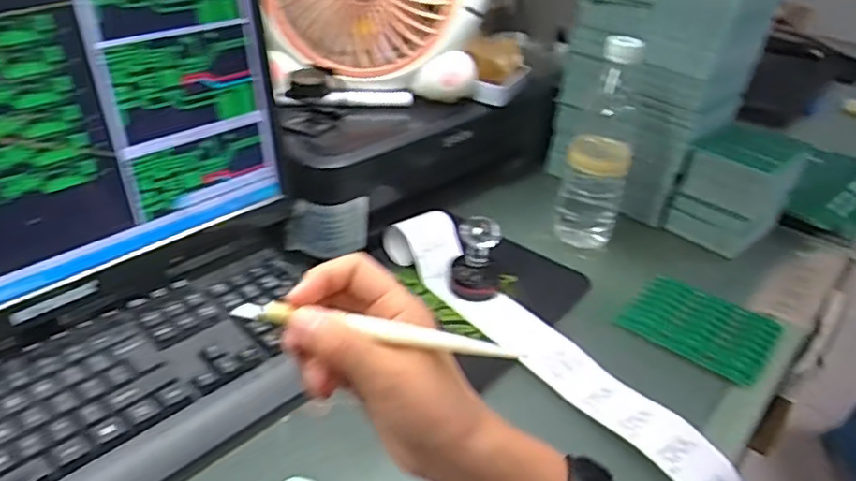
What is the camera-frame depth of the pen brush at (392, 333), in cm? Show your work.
Opposite edges: (234, 308), (520, 356)
True span parallel to the image plane ~ 14.6 cm
Apparent span = sqrt((520 - 234)**2 + (356 - 308)**2) = 290 px
Focal length ~ 640 px
Distance from the camera = focal length * true span / apparent span = 640 * 14.6 / 290 = 32.2 cm
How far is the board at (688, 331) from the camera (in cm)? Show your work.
Opposite edges: (637, 294), (769, 358)
True span parallel to the image plane ~ 13.8 cm
Apparent span = sqrt((769 - 637)**2 + (358 - 294)**2) = 147 px
Distance from the camera = focal length * true span / apparent span = 640 * 13.8 / 147 = 60.1 cm
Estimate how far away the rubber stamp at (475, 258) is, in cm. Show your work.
Opposite edges: (479, 216), (472, 301)
True span parallel to the image plane ~ 8.2 cm
Apparent span = sqrt((479 - 472)**2 + (301 - 216)**2) = 85 px
Distance from the camera = focal length * true span / apparent span = 640 * 8.2 / 85 = 61.7 cm
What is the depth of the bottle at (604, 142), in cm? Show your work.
Opposite edges: (629, 36), (576, 247)
True span parallel to the image plane ~ 23.1 cm
Apparent span = sqrt((629 - 576)**2 + (247 - 36)**2) = 218 px
Distance from the camera = focal length * true span / apparent span = 640 * 23.1 / 218 = 67.8 cm
